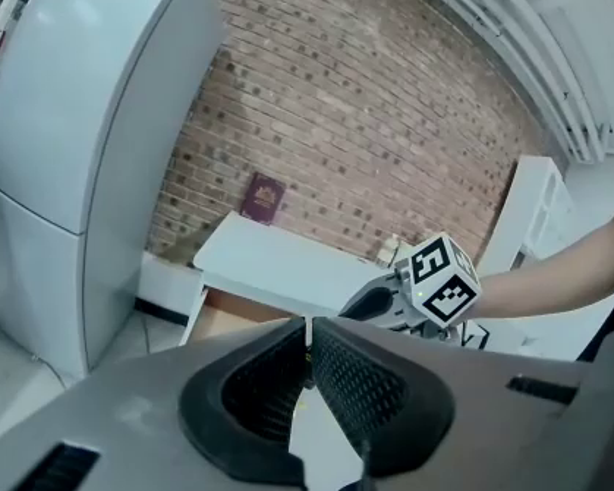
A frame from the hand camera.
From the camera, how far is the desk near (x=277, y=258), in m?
0.775 metres.
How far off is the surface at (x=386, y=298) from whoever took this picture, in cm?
32.0 centimetres.
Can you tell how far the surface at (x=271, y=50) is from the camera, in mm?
794 millimetres.
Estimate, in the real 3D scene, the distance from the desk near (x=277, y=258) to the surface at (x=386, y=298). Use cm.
50.6 centimetres.
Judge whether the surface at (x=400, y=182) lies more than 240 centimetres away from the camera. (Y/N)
N.
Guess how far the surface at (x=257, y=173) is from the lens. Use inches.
38.4 inches.
